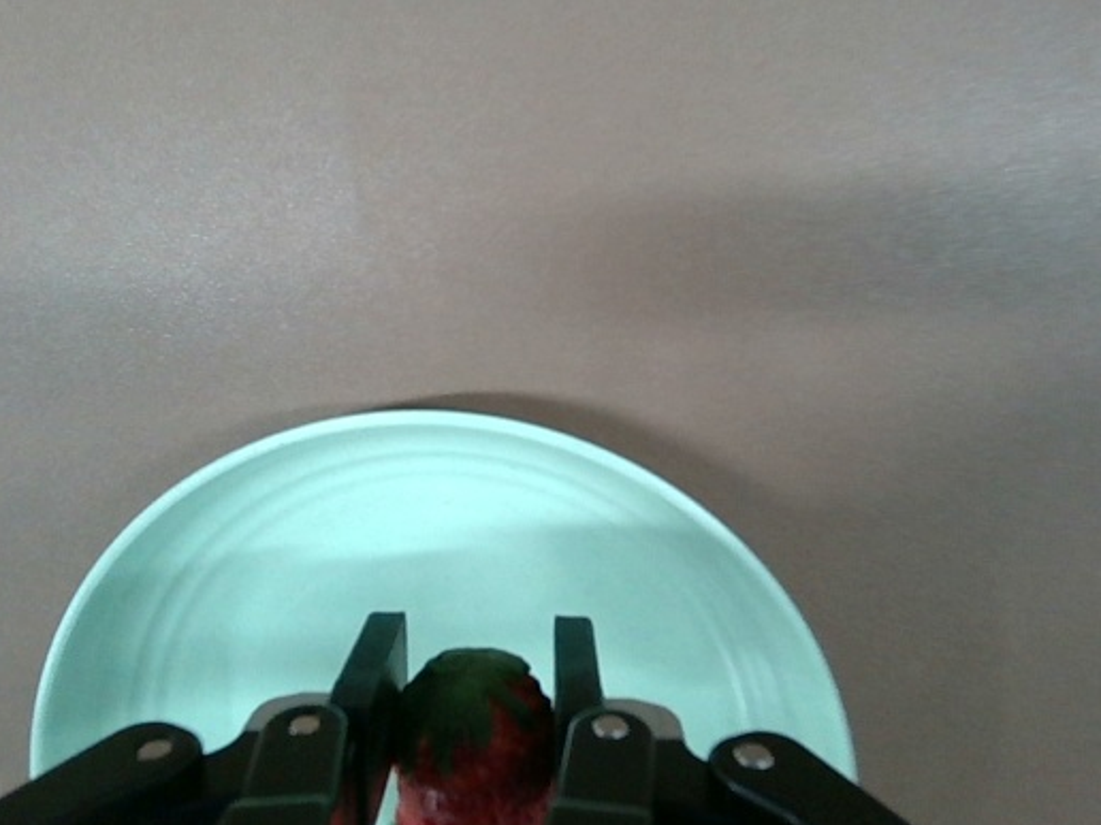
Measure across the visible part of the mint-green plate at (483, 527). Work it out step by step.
Real size ≈ 16.3 cm
Edge pixels: (80, 591), (787, 595)
Apparent size = sqrt((787 - 80)^2 + (595 - 591)^2) = 707 px
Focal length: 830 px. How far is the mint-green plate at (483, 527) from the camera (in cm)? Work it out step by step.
Depth = focal length * real size / apparent size = 830 * 16.3 / 707 = 19.1 cm
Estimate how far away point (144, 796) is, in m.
0.102
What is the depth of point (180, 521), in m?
0.197
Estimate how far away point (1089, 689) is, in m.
0.211
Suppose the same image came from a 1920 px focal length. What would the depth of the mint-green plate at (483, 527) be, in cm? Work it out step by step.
Depth = focal length * real size / apparent size = 1920 * 16.3 / 707 = 44.3 cm
